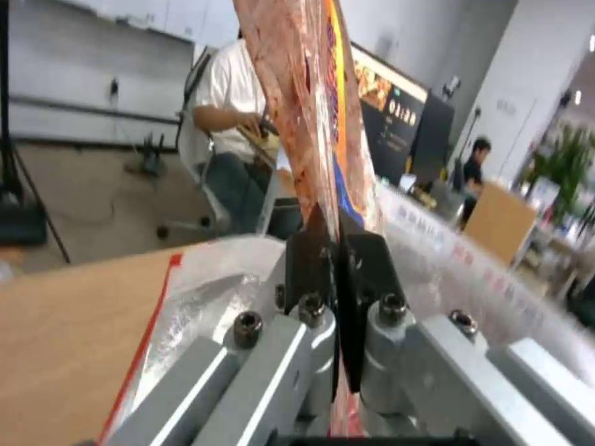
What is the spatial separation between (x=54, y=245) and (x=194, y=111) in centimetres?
94.1

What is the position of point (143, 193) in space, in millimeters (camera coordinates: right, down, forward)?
(-1168, -173, 2449)

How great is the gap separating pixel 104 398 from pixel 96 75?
252.7cm

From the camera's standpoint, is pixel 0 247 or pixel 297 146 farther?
pixel 0 247

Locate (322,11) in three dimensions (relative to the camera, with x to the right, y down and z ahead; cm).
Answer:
(1.0, -6.5, 13.2)

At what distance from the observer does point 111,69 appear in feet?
7.975

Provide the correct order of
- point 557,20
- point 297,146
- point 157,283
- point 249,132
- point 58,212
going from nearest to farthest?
point 297,146 < point 157,283 < point 249,132 < point 58,212 < point 557,20

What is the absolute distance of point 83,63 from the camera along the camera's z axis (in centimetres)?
229.5

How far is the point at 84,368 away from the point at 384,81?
48.57 inches

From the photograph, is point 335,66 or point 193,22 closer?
point 335,66

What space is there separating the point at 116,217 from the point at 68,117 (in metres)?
0.765

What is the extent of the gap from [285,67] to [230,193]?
162.2 centimetres

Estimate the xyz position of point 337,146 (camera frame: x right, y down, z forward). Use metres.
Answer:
(0.017, -0.025, 0.136)

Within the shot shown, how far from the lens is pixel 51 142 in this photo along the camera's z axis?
7.687 feet

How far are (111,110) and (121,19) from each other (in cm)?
56.0

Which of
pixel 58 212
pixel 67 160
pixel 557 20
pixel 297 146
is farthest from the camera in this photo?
pixel 557 20

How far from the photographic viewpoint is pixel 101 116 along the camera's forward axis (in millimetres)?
2488

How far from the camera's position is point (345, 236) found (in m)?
0.123

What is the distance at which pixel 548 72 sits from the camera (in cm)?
450.7

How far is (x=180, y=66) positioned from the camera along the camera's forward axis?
9.124ft

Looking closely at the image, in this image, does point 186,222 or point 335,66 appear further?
point 186,222

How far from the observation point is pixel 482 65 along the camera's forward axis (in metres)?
4.973

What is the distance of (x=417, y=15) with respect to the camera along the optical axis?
174.29 inches
